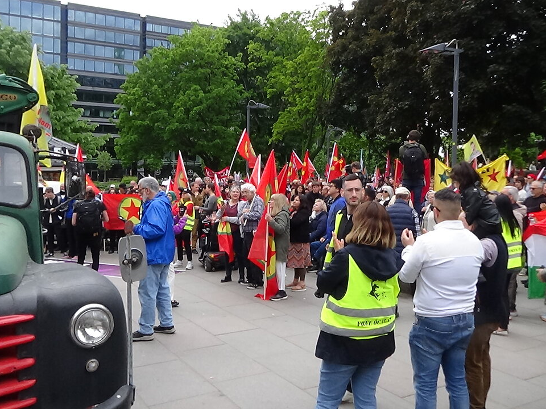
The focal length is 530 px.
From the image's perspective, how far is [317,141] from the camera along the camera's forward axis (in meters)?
37.5

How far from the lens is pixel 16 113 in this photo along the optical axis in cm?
634

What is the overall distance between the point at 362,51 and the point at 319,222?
2038 cm

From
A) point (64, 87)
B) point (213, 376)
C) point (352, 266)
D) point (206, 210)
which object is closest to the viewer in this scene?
point (352, 266)

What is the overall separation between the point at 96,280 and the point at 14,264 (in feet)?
1.62

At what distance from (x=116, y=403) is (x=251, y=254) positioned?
5.92 metres

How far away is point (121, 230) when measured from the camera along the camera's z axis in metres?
14.8

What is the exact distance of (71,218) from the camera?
12476mm

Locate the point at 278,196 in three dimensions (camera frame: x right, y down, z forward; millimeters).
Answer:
(108, -145, 9316)

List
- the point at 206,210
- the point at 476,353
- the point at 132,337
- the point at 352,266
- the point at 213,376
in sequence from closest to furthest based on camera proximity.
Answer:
the point at 352,266 → the point at 476,353 → the point at 213,376 → the point at 132,337 → the point at 206,210

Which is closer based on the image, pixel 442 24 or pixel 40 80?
pixel 40 80

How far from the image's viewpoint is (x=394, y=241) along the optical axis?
3.76 m

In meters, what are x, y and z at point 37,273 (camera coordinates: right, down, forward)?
(-1.60, 0.47, 3.69)

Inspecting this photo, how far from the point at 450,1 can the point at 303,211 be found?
662 inches

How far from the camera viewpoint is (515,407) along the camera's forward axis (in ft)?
15.9

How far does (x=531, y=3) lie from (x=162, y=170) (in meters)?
57.4

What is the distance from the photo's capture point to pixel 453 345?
387cm

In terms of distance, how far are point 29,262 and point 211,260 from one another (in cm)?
776

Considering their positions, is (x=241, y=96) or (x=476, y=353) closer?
(x=476, y=353)

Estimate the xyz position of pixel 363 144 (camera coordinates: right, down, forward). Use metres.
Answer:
(5.61, -3.73, 32.83)

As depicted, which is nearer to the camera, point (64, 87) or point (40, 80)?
point (40, 80)

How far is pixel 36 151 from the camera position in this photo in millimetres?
4723

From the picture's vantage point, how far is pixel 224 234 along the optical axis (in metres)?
10.6
